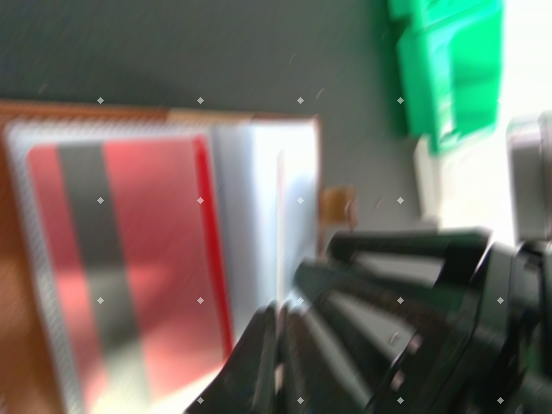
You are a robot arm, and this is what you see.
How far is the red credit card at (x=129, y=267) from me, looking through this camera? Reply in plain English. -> Relative to the camera, the red credit card at (x=129, y=267) sits at a depth of 3.7 inches.
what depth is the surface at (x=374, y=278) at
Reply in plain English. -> Looking through the camera, the surface at (x=374, y=278) is about 5.5 inches away.
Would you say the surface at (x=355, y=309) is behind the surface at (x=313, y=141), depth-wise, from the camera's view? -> Yes.
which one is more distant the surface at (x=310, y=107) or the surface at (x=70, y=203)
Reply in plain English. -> Seen from the camera, of the surface at (x=310, y=107) and the surface at (x=70, y=203) the further one is the surface at (x=310, y=107).
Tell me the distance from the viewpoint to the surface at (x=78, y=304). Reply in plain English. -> The camera is separated from the surface at (x=78, y=304) by 3.3 inches.
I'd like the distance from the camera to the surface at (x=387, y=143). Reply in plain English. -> Measured from the camera, the surface at (x=387, y=143) is 11.9 inches away.
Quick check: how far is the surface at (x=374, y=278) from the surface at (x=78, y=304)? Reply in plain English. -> Between the surface at (x=374, y=278) and the surface at (x=78, y=304), the distance is 4.2 inches.
